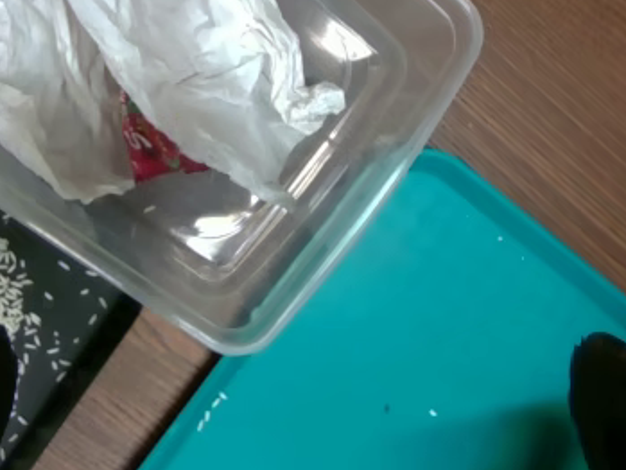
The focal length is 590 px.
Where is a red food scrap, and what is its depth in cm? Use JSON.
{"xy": [147, 149], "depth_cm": 27.5}
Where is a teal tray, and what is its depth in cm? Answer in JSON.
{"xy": [474, 329], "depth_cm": 36.9}
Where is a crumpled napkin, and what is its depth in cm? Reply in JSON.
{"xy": [169, 15], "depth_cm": 29.6}
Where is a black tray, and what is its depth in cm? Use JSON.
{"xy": [52, 296], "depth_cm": 32.1}
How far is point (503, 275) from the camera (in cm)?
37.1
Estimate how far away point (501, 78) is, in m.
0.372
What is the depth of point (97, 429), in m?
0.331
